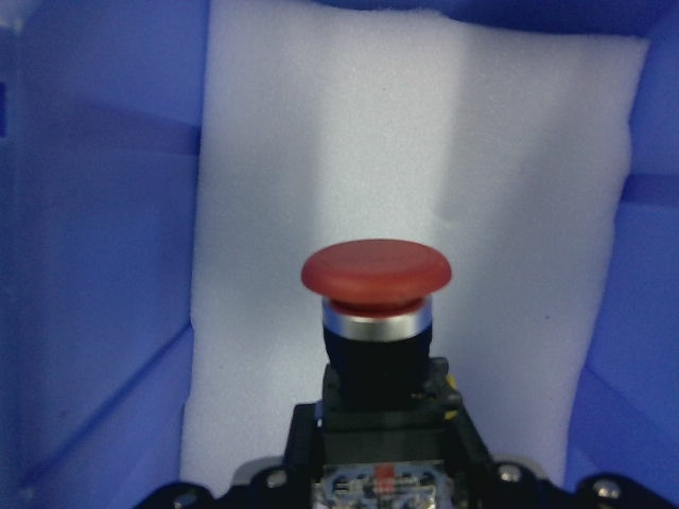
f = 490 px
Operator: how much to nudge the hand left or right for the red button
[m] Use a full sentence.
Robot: Centering the tool tip on the red button calls for a sideways translation of 0.003m to the left.
